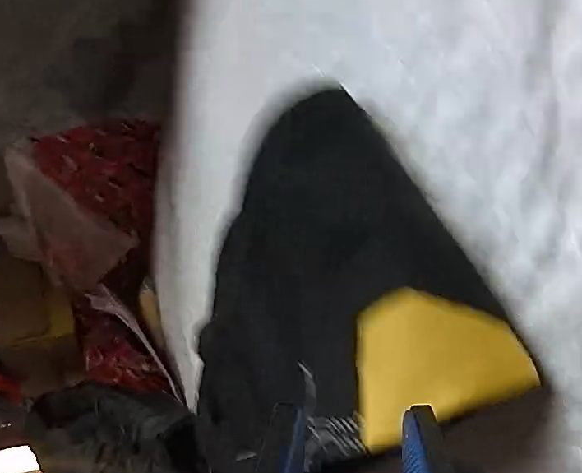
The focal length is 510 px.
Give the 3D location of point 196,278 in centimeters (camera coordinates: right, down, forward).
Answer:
(-9.7, 4.2, 51.2)

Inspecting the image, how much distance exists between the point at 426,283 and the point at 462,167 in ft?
0.122

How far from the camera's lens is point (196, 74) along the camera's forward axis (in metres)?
0.412

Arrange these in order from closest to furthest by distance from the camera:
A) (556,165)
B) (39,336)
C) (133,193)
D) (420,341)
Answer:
(556,165) → (420,341) → (133,193) → (39,336)

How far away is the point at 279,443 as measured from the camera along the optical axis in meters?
0.096

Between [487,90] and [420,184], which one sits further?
[420,184]

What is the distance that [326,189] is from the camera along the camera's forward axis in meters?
0.181

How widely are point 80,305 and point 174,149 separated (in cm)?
72.0

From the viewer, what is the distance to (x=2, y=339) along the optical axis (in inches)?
40.86

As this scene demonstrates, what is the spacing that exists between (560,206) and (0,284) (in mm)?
1256

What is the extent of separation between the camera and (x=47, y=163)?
30.01 inches

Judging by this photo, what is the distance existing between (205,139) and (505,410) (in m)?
0.323

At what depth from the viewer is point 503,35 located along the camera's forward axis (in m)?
0.120

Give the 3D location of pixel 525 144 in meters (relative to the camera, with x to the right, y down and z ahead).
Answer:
(0.061, -0.025, 0.122)

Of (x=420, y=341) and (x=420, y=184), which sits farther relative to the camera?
(x=420, y=184)

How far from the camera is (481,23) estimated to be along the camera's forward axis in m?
0.126

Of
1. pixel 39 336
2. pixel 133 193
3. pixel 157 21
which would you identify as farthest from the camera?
pixel 39 336

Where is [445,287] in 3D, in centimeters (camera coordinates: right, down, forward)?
(4.4, 1.4, 13.8)

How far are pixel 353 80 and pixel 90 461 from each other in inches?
35.09

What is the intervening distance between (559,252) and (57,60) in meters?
0.514

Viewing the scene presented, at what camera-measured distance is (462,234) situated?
0.149m

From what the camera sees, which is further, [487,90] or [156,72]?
[156,72]

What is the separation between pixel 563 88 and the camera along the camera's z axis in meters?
0.107
